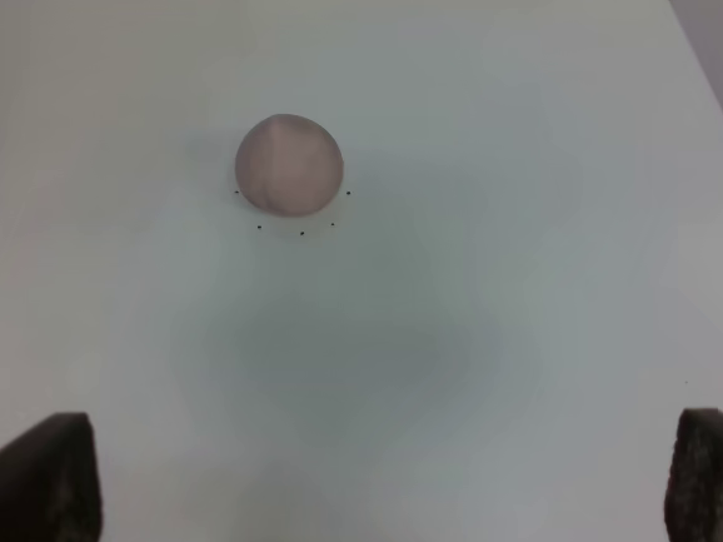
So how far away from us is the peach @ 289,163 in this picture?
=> It's about 44.9 cm away.
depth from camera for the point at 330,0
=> 63.3 cm from the camera.
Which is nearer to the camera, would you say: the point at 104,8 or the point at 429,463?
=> the point at 429,463
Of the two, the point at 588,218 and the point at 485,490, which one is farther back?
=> I think the point at 588,218.
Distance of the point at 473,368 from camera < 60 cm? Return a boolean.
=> True
